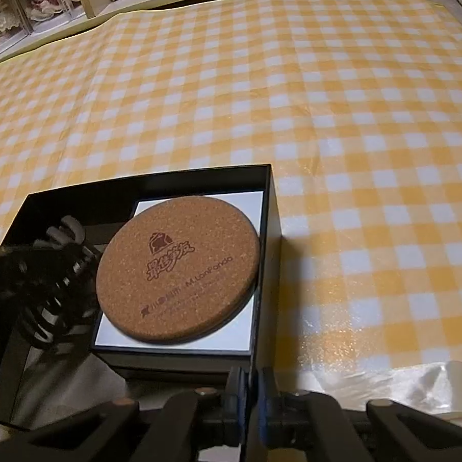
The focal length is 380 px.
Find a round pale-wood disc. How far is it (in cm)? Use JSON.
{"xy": [179, 266], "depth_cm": 20.0}
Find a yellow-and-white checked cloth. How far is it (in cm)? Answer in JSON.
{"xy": [437, 236], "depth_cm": 24.9}
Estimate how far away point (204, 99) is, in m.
0.369
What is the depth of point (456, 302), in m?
0.222
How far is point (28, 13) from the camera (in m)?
0.543
